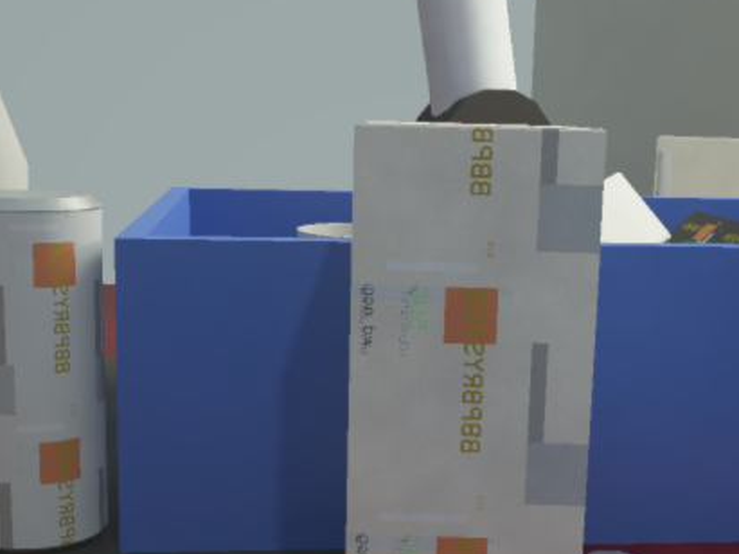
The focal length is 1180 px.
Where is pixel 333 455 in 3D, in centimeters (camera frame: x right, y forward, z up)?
(-1.4, 44.9, -6.9)

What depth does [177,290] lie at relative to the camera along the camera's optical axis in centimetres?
43.4

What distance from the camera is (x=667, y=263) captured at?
45.0 cm

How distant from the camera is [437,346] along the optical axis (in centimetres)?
33.8

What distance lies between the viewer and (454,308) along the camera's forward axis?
33.6 centimetres

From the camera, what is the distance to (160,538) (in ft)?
1.47

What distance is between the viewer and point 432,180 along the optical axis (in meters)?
0.33

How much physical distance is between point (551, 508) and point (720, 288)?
15.2 centimetres

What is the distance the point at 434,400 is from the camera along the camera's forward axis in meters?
0.34

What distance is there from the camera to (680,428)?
18.12 inches

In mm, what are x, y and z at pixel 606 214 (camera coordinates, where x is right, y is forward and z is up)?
(132, 655, 34)
